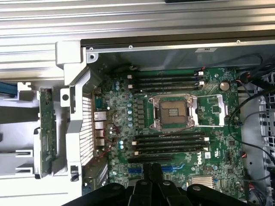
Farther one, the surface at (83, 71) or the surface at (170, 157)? surface at (170, 157)
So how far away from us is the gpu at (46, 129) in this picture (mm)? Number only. 315
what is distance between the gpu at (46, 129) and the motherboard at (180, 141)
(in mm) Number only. 265
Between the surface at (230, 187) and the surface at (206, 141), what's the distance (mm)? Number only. 111
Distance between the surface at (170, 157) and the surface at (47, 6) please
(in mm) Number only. 441
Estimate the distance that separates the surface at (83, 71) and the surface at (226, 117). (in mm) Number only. 299
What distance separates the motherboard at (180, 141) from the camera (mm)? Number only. 353
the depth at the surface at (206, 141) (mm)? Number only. 347
